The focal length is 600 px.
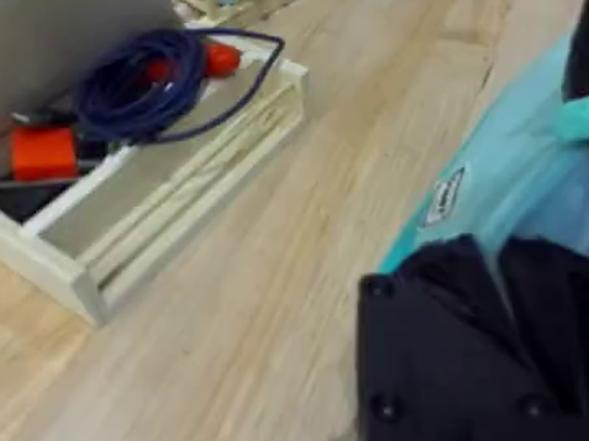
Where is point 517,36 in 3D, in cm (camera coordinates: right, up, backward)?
(17.1, 14.1, -44.0)

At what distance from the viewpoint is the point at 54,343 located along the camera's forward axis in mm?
302

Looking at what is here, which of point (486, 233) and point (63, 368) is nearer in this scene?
point (486, 233)

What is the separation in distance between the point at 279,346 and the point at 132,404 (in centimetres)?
7.0

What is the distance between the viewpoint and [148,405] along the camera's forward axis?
27.9 cm

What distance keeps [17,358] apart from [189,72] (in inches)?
6.59

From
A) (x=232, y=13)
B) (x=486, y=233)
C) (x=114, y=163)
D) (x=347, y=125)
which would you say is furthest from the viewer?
(x=232, y=13)

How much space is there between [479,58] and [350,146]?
0.13 metres

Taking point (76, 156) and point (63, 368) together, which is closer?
point (63, 368)

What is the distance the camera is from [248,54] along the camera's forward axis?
0.37 m

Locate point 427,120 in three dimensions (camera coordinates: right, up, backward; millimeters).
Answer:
(88, 66, -387)

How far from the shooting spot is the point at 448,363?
0.13 m

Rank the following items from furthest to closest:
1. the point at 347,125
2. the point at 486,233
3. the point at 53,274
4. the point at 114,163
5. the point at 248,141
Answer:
the point at 347,125
the point at 248,141
the point at 114,163
the point at 53,274
the point at 486,233

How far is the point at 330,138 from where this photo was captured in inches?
15.00

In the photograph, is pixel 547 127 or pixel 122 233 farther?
pixel 122 233

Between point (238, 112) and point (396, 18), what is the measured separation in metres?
0.18

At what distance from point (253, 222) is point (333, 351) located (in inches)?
3.63

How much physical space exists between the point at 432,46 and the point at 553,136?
0.27 metres

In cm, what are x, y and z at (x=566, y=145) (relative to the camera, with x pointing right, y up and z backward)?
(9.0, 2.5, -19.0)

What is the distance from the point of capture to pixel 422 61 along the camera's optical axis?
0.43m

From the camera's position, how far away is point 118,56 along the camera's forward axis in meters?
0.36

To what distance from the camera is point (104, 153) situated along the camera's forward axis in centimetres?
33.9

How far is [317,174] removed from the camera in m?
0.36
